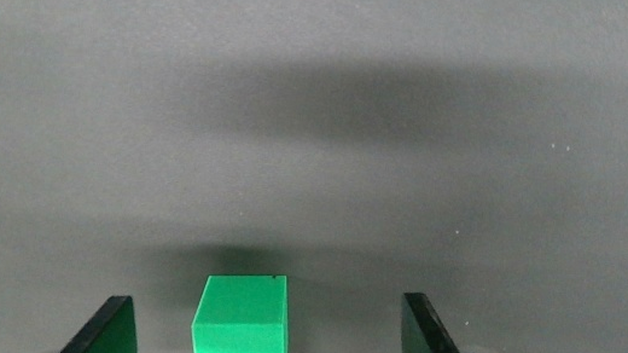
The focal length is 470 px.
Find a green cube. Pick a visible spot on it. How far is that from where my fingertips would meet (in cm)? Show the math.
Where the fingertips would meet: at (270, 326), depth ≈ 16.4 cm
Green cube: at (240, 319), depth ≈ 17.3 cm
Ahead = object depth − fingertip depth = 17.3 − 16.4 = 0.9 cm
Right of the fingertips ≈ -1.1 cm
Down from the fingertips ≈ 0.1 cm
Distance = √(ahead² + right² + down²) = √(0.9² + (-1.1)² + 0.1²) = 1.4 cm
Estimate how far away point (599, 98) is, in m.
0.179
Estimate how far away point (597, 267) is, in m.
0.199
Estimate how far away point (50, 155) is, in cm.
18.8
